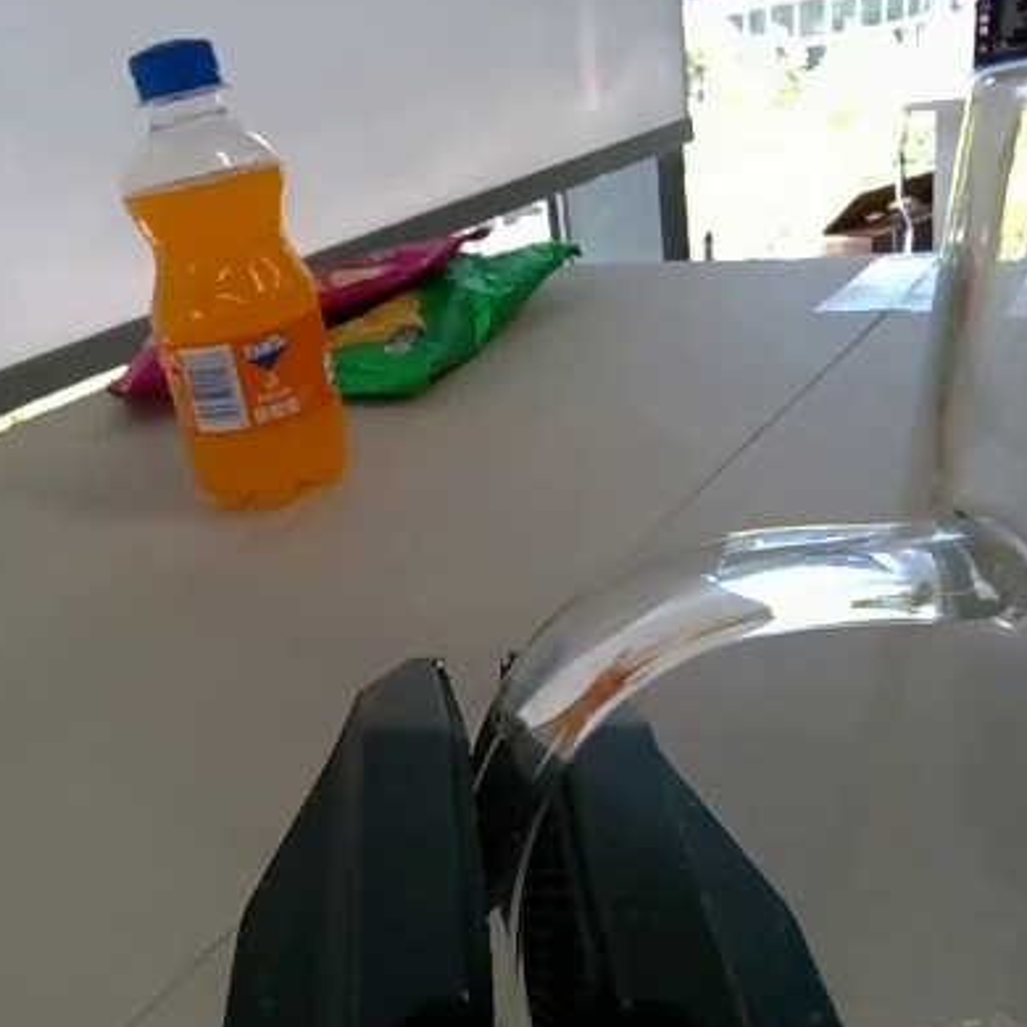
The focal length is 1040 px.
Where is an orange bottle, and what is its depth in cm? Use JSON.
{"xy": [238, 317], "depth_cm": 37.6}
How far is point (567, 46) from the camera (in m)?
1.078
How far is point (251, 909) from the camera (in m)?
0.070
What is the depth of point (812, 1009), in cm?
6.1
